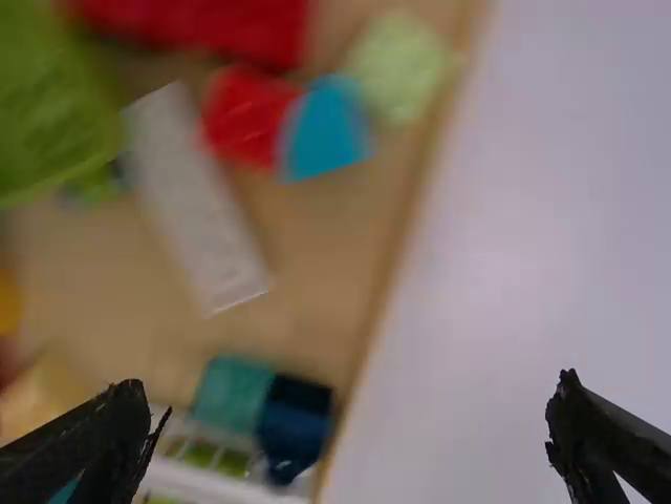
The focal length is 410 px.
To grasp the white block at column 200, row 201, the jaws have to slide left.
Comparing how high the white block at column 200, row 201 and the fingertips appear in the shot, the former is higher.
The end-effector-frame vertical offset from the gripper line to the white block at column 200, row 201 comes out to 16 mm up.
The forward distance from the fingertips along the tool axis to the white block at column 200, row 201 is 99 mm.
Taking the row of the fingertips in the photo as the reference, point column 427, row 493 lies below it.
